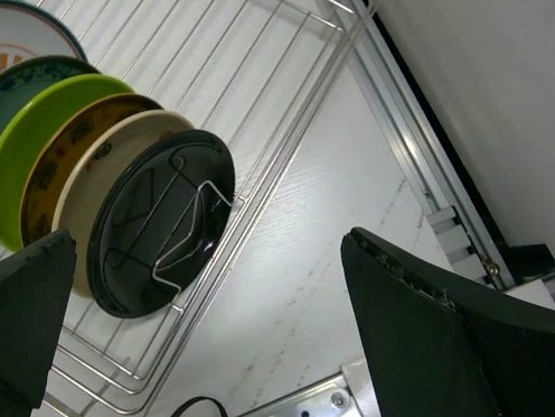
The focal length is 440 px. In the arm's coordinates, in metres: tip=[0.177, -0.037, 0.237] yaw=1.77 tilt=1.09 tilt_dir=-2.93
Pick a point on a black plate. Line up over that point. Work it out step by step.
Black plate: at (162, 221)
Where the gripper would land: (218, 264)
Error right in the image ≈ -0.046 m
Error up in the image ≈ 0.035 m
Image right, in the arm's axes = (cos(yaw), sin(yaw)) = (cos(1.77), sin(1.77)) = (-0.198, 0.980)
Image up, in the arm's axes = (-sin(yaw), cos(yaw)) = (-0.980, -0.198)
Move = error right · image right + error up · image up = -0.046 · (-0.198, 0.980) + 0.035 · (-0.980, -0.198) = (-0.025, -0.052) m
Goal = tip + move = (0.177, -0.037) + (-0.025, -0.052) = (0.152, -0.089) m
Distance to move = √((-0.025)² + (-0.052)²) = 0.058 m
Already lined up (within 0.02 m)? 0.058 ≥ 0.02, so no
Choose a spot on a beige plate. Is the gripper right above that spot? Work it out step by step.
Beige plate: at (100, 158)
Where the gripper would land: (218, 264)
Error right in the image ≈ -0.075 m
Error up in the image ≈ 0.064 m
Image right, in the arm's axes = (cos(yaw), sin(yaw)) = (cos(1.77), sin(1.77)) = (-0.198, 0.980)
Image up, in the arm's axes = (-sin(yaw), cos(yaw)) = (-0.980, -0.198)
Move = error right · image right + error up · image up = -0.075 · (-0.198, 0.980) + 0.064 · (-0.980, -0.198) = (-0.048, -0.086) m
Goal = tip + move = (0.177, -0.037) + (-0.048, -0.086) = (0.129, -0.123) m
Distance to move = √((-0.048)² + (-0.086)²) = 0.098 m
Lined up (within 0.02 m)? 0.098 ≥ 0.02, so no
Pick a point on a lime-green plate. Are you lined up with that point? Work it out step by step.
Lime-green plate: at (17, 147)
Where the gripper would land: (218, 264)
Error right in the image ≈ -0.123 m
Error up in the image ≈ 0.068 m
Image right, in the arm's axes = (cos(yaw), sin(yaw)) = (cos(1.77), sin(1.77)) = (-0.198, 0.980)
Image up, in the arm's axes = (-sin(yaw), cos(yaw)) = (-0.980, -0.198)
Move = error right · image right + error up · image up = -0.123 · (-0.198, 0.980) + 0.068 · (-0.980, -0.198) = (-0.042, -0.134) m
Goal = tip + move = (0.177, -0.037) + (-0.042, -0.134) = (0.135, -0.171) m
Distance to move = √((-0.042)² + (-0.134)²) = 0.140 m
Lined up (within 0.02 m)? 0.140 ≥ 0.02, so no
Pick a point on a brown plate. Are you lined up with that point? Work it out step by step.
Brown plate: at (60, 147)
Where the gripper would land: (218, 264)
Error right in the image ≈ -0.099 m
Error up in the image ≈ 0.070 m
Image right, in the arm's axes = (cos(yaw), sin(yaw)) = (cos(1.77), sin(1.77)) = (-0.198, 0.980)
Image up, in the arm's axes = (-sin(yaw), cos(yaw)) = (-0.980, -0.198)
Move = error right · image right + error up · image up = -0.099 · (-0.198, 0.980) + 0.070 · (-0.980, -0.198) = (-0.049, -0.111) m
Goal = tip + move = (0.177, -0.037) + (-0.049, -0.111) = (0.128, -0.148) m
Distance to move = √((-0.049)² + (-0.111)²) = 0.121 m
Lined up (within 0.02 m)? 0.121 ≥ 0.02, so no
